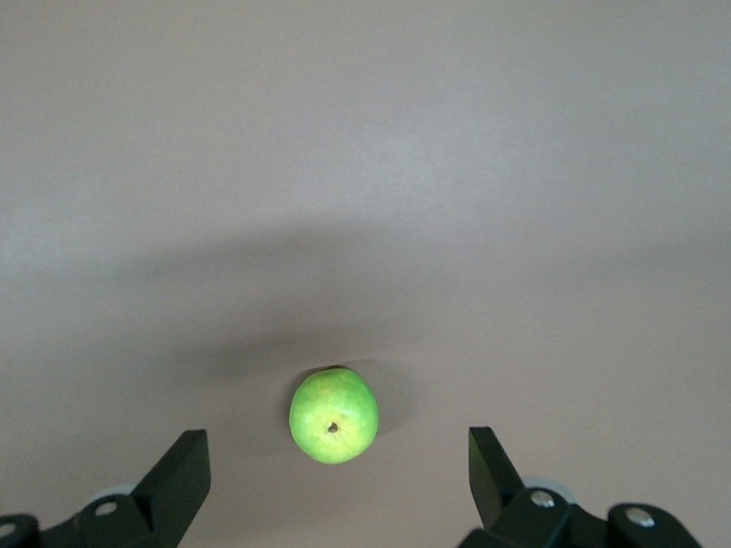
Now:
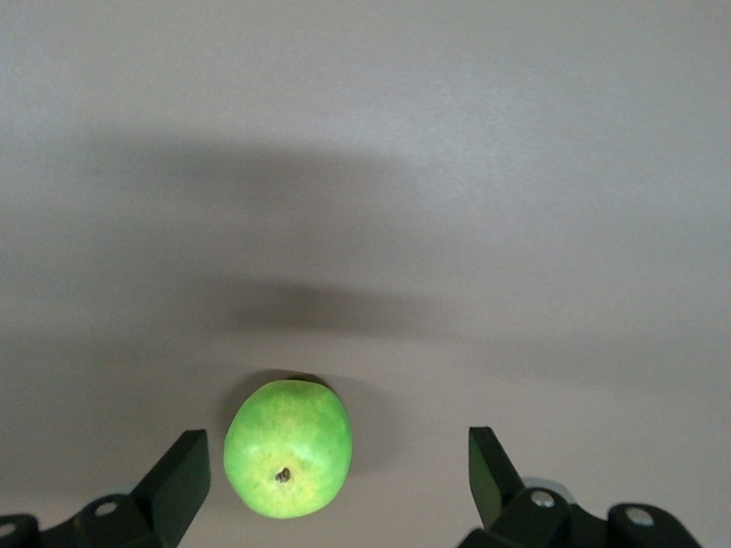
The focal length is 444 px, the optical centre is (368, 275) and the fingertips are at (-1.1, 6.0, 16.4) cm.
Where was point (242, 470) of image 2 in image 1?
[305, 432]
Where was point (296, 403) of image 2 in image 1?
[327, 380]
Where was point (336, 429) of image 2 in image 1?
[359, 389]
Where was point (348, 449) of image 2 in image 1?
[373, 400]
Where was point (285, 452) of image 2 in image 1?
[328, 410]
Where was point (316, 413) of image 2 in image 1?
[343, 382]
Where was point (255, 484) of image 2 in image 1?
[316, 439]
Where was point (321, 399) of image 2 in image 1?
[344, 374]
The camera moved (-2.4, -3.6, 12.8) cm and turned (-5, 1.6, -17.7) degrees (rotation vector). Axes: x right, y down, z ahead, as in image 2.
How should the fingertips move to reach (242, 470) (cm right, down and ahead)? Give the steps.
In image 1: (305, 432)
Lens distortion: small
Corrected for the turn = (305, 432) rotated by (5, -1.6, 17.7) degrees = (256, 363)
Disparity in y = 363 - 470 = -107 px
Pixels from centre = 363 - 275 = 88 px
Depth = (focal length · move down - pixels from centre · move ahead) / disparity = (444 · (-3.6) - 88 · 12.8) / (-107) = (-1598.4 - 1126.4) / (-107) = -2724.8 / (-107) = 25.5 cm
Right of the camera = (x - centre x) · depth / focal length = (242 - 368) · 25.5 / 444 = -7.2 cm
Down from the camera = (y - centre y) · depth / focal length = (470 - 275) · 25.5 / 444 = 11.2 cm
Offset = (right, down, depth) - fingertips = (-7.2, 11.2, 25.5) - (-1.1, 6.0, 16.4) = (-6.1, 5.2, 9.1) cm
Between the fingers? no
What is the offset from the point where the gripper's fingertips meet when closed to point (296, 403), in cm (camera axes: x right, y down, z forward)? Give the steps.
In image 1: (327, 380)
Lens distortion: small
Corrected for the turn = (327, 380) rotated by (5, -1.6, 17.7) degrees = (292, 322)
Disparity in y = 322 - 403 = -81 px
Pixels from centre = 322 - 275 = 47 px
Depth = (focal length · move down - pixels from centre · move ahead) / disparity = (444 · (-3.6) - 47 · 12.8) / (-81) = (-1598.4 - 601.6) / (-81) = -2200 / (-81) = 27.2 cm
Right of the camera = (x - centre x) · depth / focal length = (296 - 368) · 27.2 / 444 = -4.4 cm
Down from the camera = (y - centre y) · depth / focal length = (403 - 275) · 27.2 / 444 = 7.8 cm
Offset = (right, down, depth) - fingertips = (-4.4, 7.8, 27.2) - (-1.1, 6.0, 16.4) = (-3.3, 1.8, 10.8) cm
Between the fingers? no
